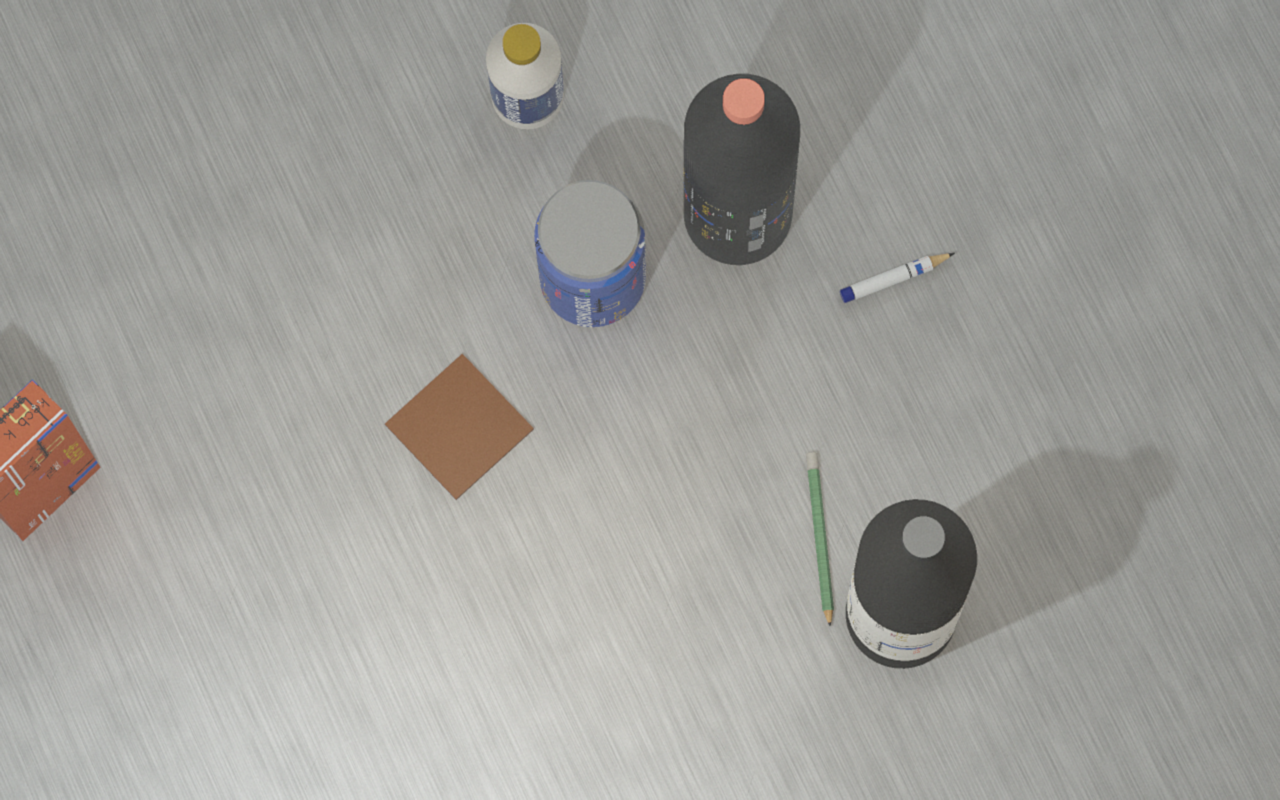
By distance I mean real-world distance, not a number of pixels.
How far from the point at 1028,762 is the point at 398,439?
55.9cm

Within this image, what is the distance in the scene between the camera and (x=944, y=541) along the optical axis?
3.032 meters

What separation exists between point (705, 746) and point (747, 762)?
3.5 cm

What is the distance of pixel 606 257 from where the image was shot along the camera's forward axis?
3.223 metres

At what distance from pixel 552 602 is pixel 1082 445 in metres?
0.439

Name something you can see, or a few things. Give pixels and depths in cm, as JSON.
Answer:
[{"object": "pencil", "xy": [820, 535], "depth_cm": 331.4}, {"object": "jar", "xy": [590, 253], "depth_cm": 322.4}]

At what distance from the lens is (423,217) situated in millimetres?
3385

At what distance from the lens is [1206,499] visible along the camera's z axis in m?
3.327

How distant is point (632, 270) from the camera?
324.5 centimetres

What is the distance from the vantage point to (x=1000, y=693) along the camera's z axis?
3.293 m

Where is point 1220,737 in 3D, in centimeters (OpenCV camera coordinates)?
(45.4, 26.4, 328.4)

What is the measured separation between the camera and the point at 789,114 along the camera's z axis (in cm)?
314.3

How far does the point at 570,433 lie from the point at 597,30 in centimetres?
33.7

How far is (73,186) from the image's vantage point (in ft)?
11.133

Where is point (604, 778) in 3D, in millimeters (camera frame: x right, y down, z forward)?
(-28, 296, 3281)

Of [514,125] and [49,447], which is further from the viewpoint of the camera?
[514,125]
